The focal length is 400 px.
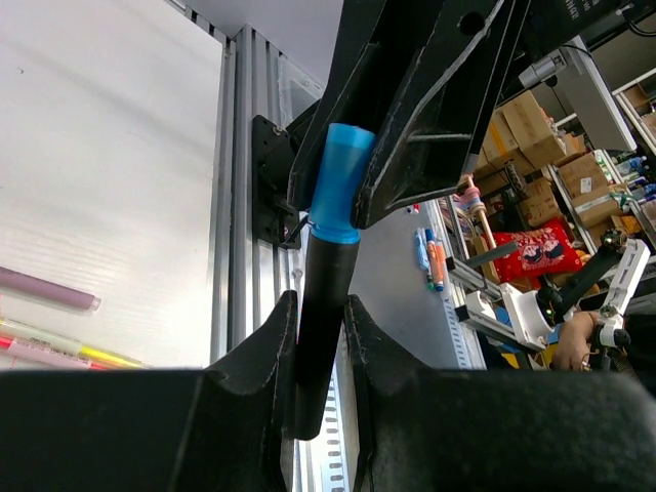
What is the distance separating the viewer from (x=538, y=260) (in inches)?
125.57

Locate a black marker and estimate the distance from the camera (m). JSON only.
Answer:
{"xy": [326, 267], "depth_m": 0.124}

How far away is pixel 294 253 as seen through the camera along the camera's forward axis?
0.50 meters

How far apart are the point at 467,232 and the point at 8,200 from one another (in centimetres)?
232.9

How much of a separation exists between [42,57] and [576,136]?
4.26m

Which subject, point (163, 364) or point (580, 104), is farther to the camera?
point (580, 104)

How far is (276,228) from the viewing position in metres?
0.48

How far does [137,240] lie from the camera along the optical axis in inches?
13.74

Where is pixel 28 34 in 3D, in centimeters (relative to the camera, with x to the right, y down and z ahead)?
(-27.0, -19.3, 35.5)

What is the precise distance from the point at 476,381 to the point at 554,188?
4.13 metres

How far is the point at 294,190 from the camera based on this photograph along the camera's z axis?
121 millimetres

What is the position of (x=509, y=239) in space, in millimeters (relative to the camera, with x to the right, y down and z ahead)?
(1480, -86, 3263)

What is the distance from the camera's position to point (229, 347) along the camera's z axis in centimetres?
38.3

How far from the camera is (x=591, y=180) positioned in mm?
3355

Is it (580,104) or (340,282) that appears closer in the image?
(340,282)

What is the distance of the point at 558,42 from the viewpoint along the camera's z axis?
0.22 m

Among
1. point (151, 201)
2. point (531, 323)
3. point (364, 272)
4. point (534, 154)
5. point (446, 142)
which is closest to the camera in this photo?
point (446, 142)

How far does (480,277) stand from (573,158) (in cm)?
339.8
